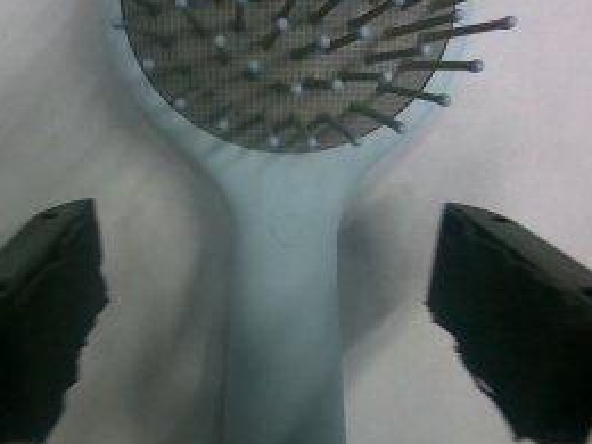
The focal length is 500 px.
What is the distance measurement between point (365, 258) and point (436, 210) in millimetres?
20

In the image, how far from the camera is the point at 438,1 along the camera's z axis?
0.08 m

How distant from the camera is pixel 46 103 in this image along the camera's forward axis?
10.2cm

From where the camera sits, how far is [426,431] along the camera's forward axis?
125 millimetres

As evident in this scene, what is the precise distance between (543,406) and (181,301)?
7.2 centimetres

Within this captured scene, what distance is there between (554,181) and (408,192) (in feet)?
0.11

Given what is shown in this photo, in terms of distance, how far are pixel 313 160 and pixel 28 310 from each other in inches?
1.99

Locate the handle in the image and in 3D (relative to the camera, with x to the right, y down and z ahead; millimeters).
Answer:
(283,285), at (-2, 11, 85)

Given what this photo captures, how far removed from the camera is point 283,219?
0.281 feet

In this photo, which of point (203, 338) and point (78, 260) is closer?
point (78, 260)

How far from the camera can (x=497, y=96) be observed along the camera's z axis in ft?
0.40

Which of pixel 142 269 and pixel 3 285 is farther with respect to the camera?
pixel 142 269

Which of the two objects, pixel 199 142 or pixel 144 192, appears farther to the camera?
pixel 144 192

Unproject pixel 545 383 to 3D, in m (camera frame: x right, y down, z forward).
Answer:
(0.032, 0.021, 0.071)

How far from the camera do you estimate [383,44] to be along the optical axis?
8.4cm

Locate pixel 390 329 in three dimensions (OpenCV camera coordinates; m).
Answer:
(0.022, 0.025, 0.121)

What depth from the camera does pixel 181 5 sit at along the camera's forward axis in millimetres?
75

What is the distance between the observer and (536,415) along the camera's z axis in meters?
0.07
